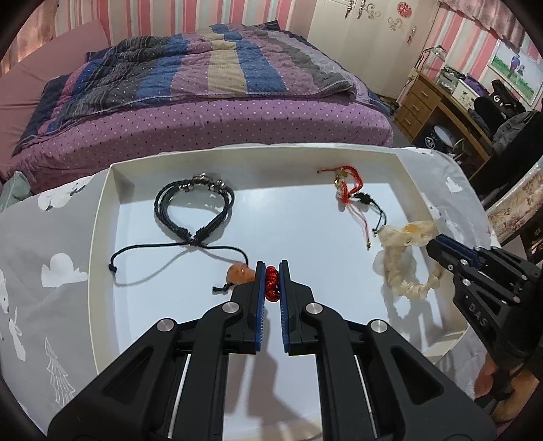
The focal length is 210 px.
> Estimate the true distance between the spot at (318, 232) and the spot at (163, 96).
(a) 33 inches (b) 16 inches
a
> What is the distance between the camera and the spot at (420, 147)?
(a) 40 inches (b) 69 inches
b
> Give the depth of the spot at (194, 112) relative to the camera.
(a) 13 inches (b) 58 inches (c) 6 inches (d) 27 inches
d
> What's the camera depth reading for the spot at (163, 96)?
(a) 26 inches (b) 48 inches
a
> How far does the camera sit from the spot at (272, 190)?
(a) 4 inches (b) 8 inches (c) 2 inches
b
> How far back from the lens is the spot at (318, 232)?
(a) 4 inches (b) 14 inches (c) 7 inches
c
